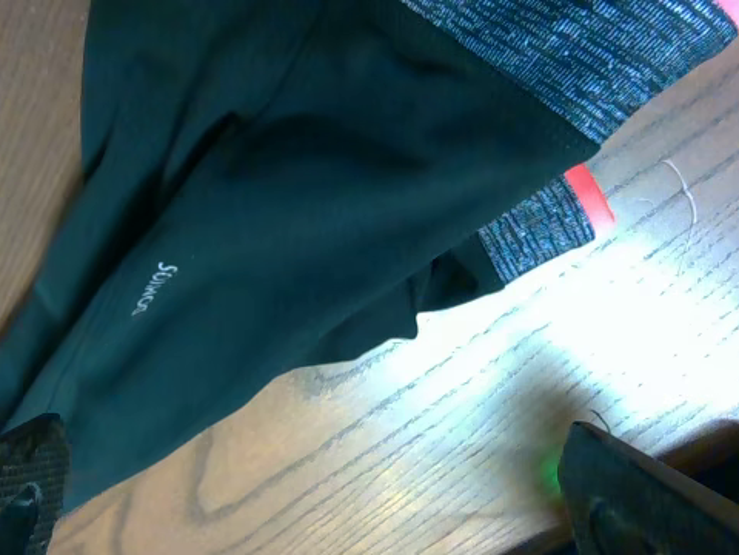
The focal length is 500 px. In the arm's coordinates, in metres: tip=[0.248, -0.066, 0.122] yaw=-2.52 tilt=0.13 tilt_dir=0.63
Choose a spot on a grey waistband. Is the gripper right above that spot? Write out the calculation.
Grey waistband: pixel (611, 70)
Going straight down, the gripper lands at: (357, 225)
Error right in the image: about 0.065 m
Error up in the image: about 0.067 m
Image right, in the arm's axes = (cos(yaw), sin(yaw)) = (cos(-2.52), sin(-2.52)) = (-0.813, -0.582)
Image up, in the arm's axes = (-sin(yaw), cos(yaw)) = (0.582, -0.813)
Move = error right * image right + error up * image up = 0.065 * (-0.813, -0.582) + 0.067 * (0.582, -0.813) = (-0.014, -0.092) m
New position = tip + move = (0.248, -0.066) + (-0.014, -0.092) = (0.234, -0.158) m
Length of the move = sqrt((-0.014)^2 + (-0.092)^2) = 0.093 m
Lined up (within 0.02 m)? 0.093 >= 0.02, so no
